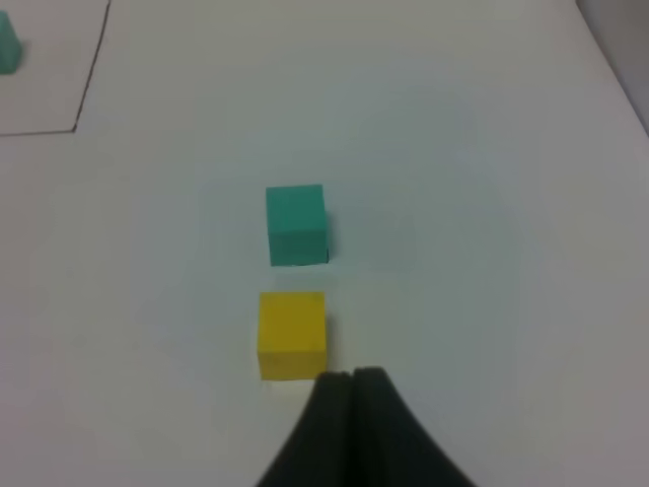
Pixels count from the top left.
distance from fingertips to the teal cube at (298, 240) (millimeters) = 302
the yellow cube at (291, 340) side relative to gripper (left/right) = left
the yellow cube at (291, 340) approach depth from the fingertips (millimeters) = 212
